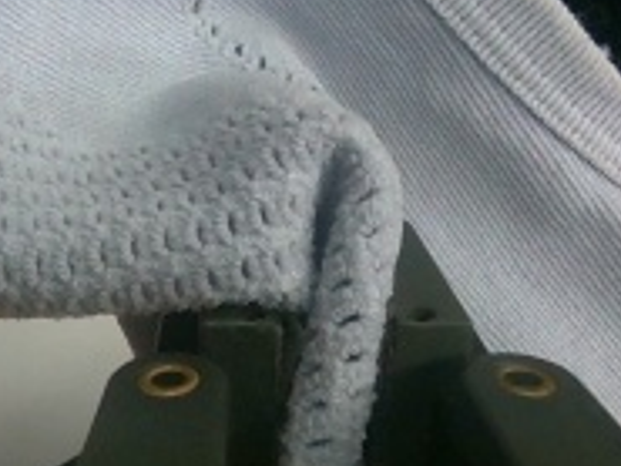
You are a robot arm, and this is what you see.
Q1. Judge whether the surface at (x=229, y=286) lies more than 12 cm away from the camera. Return a boolean.
A1. false

Q2. Judge whether the surface at (x=142, y=410) lies more than 16 cm away from the camera. Return a boolean.
A2. false

Q3. Judge whether the surface at (x=65, y=380) lies more than 50 cm away from the camera. Return a boolean.
A3. false

Q4. Judge whether the surface at (x=176, y=233) lies more than 5 cm away from the camera. Return a boolean.
A4. true

Q5. Judge whether the surface at (x=280, y=300) lies more than 4.6 cm away from the camera. Return a boolean.
A5. true

Q6. Judge whether the surface at (x=233, y=192) lies more than 4 cm away from the camera. Return a boolean.
A6. true

